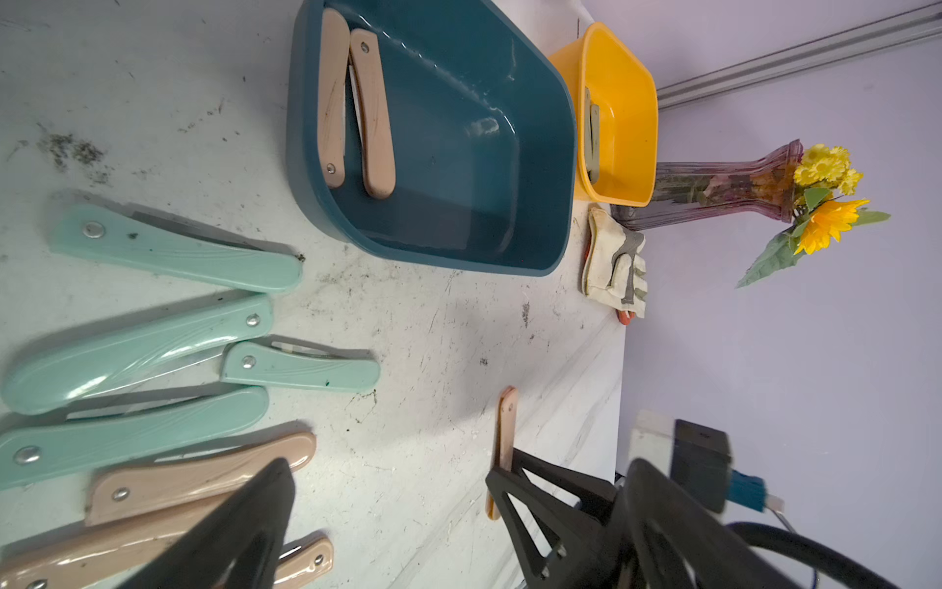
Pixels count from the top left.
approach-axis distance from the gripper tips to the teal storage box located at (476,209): 9.8 inches
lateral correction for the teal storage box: right by 0.5 inches
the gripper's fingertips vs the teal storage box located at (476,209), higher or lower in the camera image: lower
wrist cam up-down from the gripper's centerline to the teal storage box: up by 0.4 inches
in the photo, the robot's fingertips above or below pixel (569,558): above
